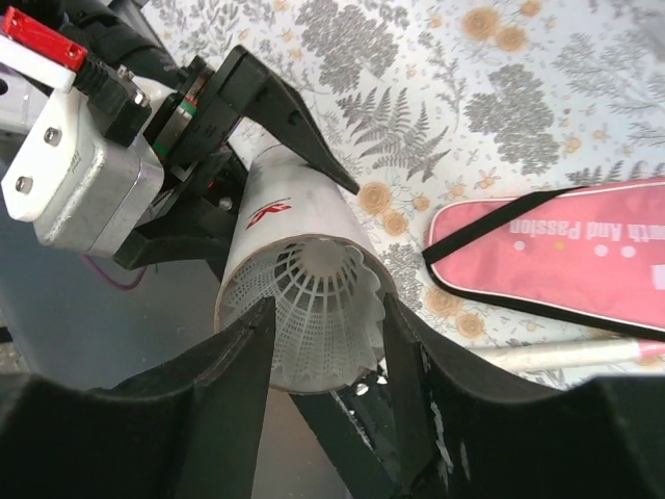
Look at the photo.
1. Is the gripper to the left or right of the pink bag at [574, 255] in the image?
Left
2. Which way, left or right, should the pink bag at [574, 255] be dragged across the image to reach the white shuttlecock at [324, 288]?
Left
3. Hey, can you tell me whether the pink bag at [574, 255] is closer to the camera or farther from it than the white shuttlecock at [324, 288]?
Farther
